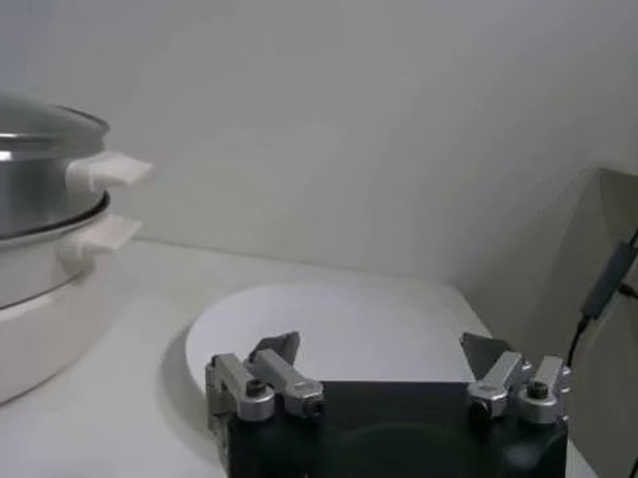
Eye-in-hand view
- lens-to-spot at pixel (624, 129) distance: 27.5 inches.
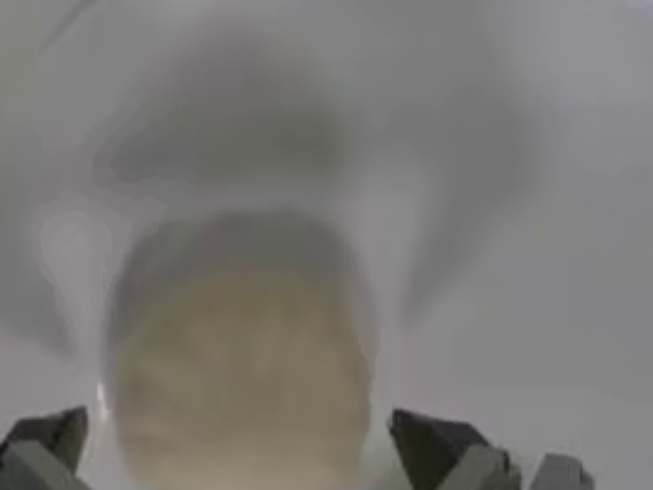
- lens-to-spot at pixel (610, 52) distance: 10.4 inches.
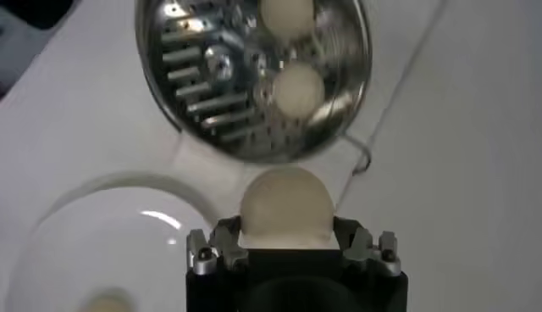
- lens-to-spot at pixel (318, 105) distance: 15.1 inches.
